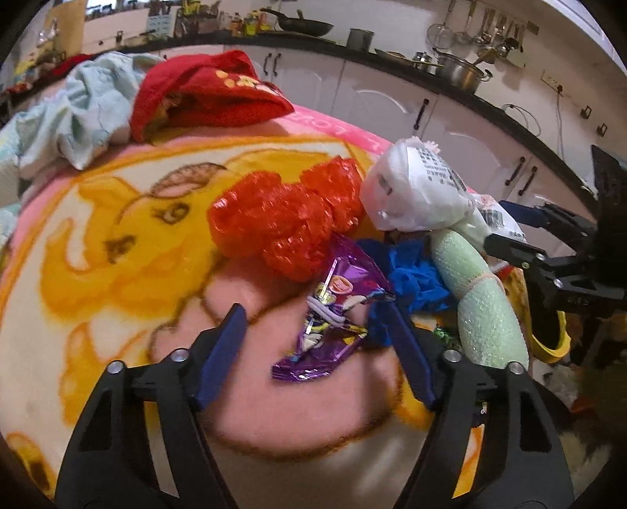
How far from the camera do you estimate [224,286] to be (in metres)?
0.142

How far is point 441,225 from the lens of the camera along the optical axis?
0.149m

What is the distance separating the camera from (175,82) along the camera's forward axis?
0.209 metres

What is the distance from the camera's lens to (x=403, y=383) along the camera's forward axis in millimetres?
122

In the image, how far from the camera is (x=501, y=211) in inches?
6.62

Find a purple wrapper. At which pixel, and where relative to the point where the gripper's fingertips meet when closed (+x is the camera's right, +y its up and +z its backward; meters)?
[329,325], offset (0.008, -0.003, 0.016)

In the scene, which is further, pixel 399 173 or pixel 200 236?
pixel 200 236

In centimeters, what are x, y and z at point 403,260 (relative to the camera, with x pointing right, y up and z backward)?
(5.8, -0.8, -15.0)

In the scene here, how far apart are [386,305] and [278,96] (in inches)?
11.31

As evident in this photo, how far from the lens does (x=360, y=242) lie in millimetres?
154

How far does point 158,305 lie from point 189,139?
238 mm

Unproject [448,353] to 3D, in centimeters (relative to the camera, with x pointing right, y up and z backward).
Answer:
(4.9, -3.8, -7.2)

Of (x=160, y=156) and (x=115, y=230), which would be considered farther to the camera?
(x=160, y=156)

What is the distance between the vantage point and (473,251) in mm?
148

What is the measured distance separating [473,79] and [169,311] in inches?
49.84

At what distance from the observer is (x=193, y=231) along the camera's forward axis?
16.5 centimetres

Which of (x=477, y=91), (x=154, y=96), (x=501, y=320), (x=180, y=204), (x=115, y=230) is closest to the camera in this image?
(x=501, y=320)

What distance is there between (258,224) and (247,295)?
4.7 centimetres

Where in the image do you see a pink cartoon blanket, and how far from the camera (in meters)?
(118,273), 0.124 meters
